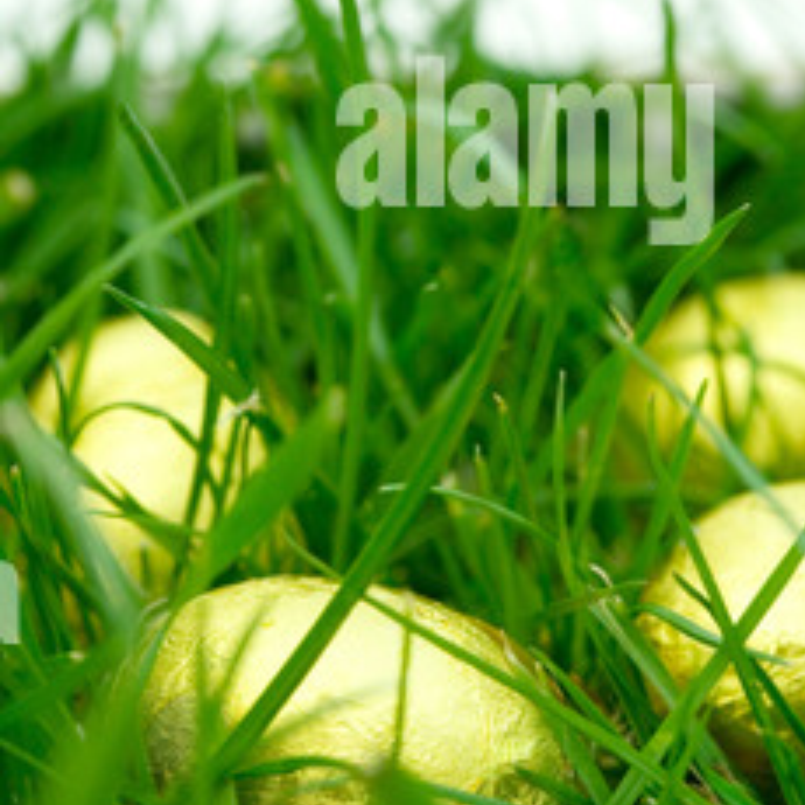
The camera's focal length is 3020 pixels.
Find the distance between the golden egg located at (348, 705) and the camera. Round it. Answer in a sentence. Answer: In camera coordinates, the golden egg located at (348, 705) has a depth of 12 inches.
If I'm looking through this camera, how far away is the spot at pixel (71, 621)? Round it. Answer in a sentence. Answer: The spot at pixel (71, 621) sits 14 inches from the camera.
Looking at this photo, is the spot at pixel (754, 589) farther from the camera than the spot at pixel (593, 190)? Answer: No.
how far is it the spot at pixel (754, 589) to the spot at pixel (190, 677)
Round it. Answer in a sentence. Answer: Going straight from the spot at pixel (754, 589) to the spot at pixel (190, 677) covers 3 inches.
How far is the golden egg located at (348, 705) located from the spot at pixel (71, 621)? Round it. Answer in a sentence. Answer: The golden egg located at (348, 705) and the spot at pixel (71, 621) sit about 2 inches from each other.
What is the depth value of the spot at pixel (190, 677)? Round it. Answer in a sentence. Answer: Along the camera's viewing axis, the spot at pixel (190, 677) is 12 inches out.
